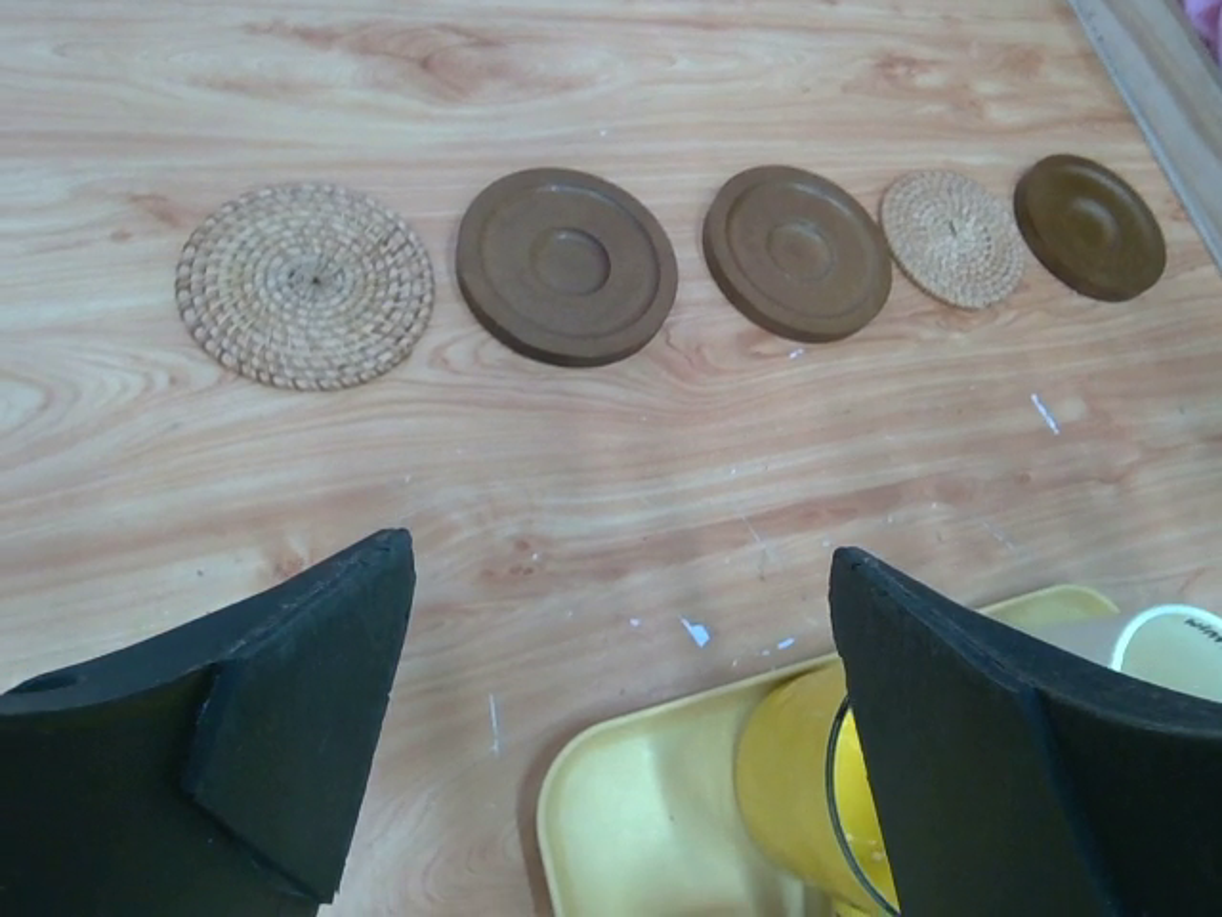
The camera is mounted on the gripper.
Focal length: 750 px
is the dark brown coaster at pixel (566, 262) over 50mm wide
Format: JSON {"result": true}
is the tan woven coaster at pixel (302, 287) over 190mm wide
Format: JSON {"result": false}
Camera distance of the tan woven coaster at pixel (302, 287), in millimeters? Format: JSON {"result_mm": 330}
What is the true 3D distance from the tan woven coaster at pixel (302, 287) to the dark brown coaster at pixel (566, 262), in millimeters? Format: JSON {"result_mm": 122}
